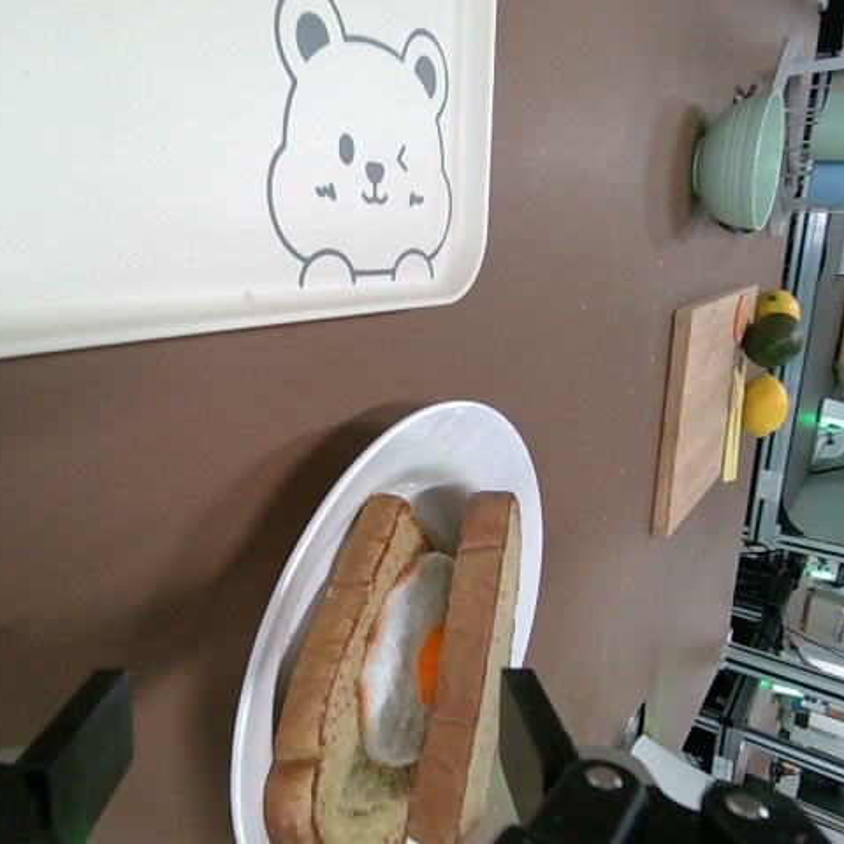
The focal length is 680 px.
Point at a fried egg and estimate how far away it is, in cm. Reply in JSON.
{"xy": [408, 654], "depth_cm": 27.9}
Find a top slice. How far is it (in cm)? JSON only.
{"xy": [489, 618], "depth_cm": 25.8}
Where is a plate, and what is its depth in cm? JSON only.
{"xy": [408, 447], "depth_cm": 27.4}
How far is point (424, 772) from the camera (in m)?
0.241
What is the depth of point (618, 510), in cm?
60.5
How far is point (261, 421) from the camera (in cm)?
24.3
